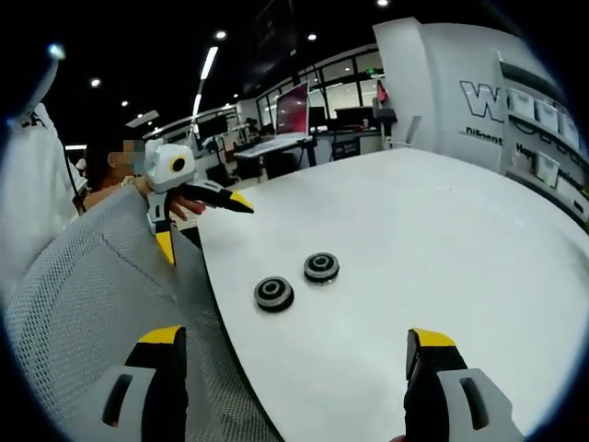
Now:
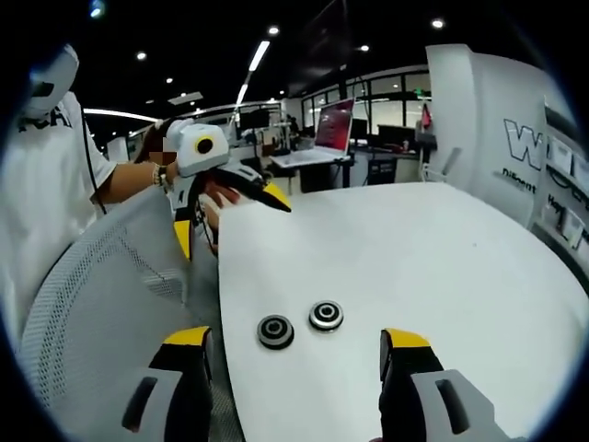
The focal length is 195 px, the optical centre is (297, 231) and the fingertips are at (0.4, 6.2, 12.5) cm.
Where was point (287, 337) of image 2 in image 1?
[286, 296]
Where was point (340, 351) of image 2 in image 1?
[342, 302]
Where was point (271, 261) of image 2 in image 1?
[254, 236]
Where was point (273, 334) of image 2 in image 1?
[271, 295]
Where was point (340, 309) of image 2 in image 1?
[335, 259]
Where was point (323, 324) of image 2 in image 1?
[319, 274]
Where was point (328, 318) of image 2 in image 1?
[323, 267]
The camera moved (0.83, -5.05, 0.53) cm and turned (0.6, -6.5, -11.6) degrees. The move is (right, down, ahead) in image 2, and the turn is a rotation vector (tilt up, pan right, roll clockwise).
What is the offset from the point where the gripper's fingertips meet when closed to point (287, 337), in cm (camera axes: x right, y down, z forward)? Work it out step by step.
Same point in image 1: (286, 296)
Lens distortion: too large to triangulate
Estimated depth: about 19.6 cm
Right of the camera: about -1.1 cm
Down from the camera: about 11.9 cm
From the fingertips = (right, down, depth) - fingertips = (-1.1, 11.9, 19.6) - (0.4, 6.2, 12.5) = (-1.5, 5.7, 7.1) cm
Between the fingers? no
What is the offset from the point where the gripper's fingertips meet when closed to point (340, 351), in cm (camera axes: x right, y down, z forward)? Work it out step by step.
Same point in image 1: (342, 302)
Lens distortion: too large to triangulate
Estimated depth: about 19.0 cm
Right of the camera: about 5.0 cm
Down from the camera: about 13.7 cm
From the fingertips = (right, down, depth) - fingertips = (5.0, 13.7, 19.0) - (0.4, 6.2, 12.5) = (4.6, 7.5, 6.5) cm
Between the fingers? no
